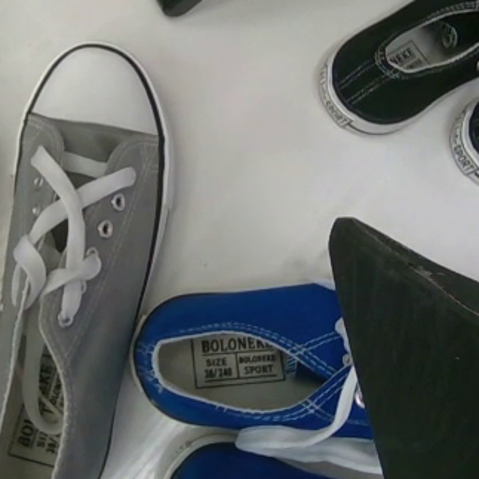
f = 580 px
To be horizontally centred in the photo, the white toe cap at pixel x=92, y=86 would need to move right.
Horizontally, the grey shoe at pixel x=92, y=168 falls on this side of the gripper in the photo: left
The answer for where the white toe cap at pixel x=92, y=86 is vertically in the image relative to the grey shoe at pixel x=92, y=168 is up.
